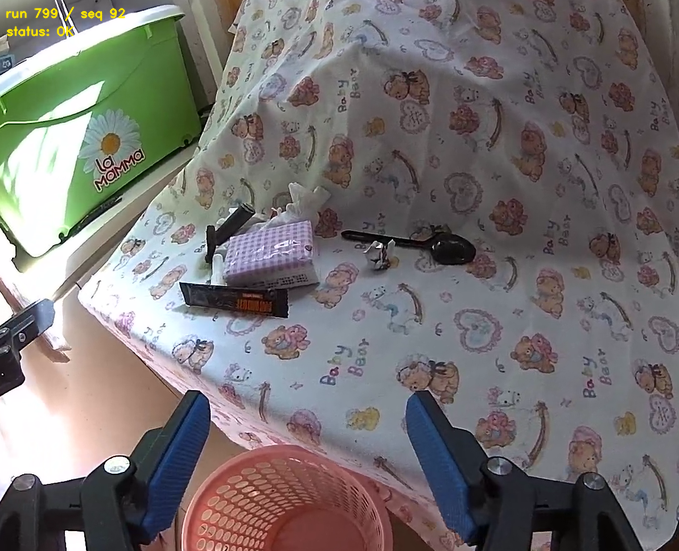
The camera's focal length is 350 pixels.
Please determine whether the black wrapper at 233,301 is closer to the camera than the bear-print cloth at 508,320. no
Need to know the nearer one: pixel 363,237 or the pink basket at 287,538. pixel 363,237
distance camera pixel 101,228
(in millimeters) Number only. 415
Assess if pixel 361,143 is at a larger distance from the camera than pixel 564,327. yes
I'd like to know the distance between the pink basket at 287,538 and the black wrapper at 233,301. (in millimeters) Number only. 459
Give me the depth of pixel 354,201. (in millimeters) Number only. 313
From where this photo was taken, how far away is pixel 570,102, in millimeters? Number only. 243
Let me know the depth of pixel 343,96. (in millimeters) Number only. 281
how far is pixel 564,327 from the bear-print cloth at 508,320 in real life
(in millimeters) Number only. 43
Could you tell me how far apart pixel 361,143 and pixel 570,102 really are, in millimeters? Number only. 208
